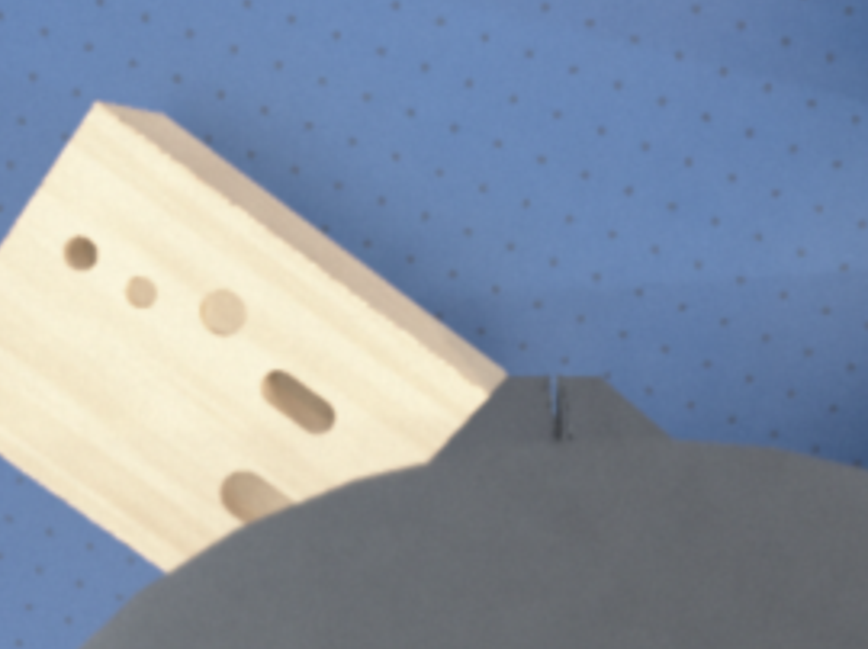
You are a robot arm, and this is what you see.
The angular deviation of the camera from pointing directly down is 12°.
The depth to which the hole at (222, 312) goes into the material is 4 mm.
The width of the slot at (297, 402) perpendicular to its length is 10 mm.
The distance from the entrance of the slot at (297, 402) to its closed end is 14 mm.
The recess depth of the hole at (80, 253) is 11 mm.
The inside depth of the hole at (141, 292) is 4 mm.
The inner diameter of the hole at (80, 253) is 9 mm.
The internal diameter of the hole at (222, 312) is 12 mm.
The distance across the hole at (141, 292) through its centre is 8 mm.
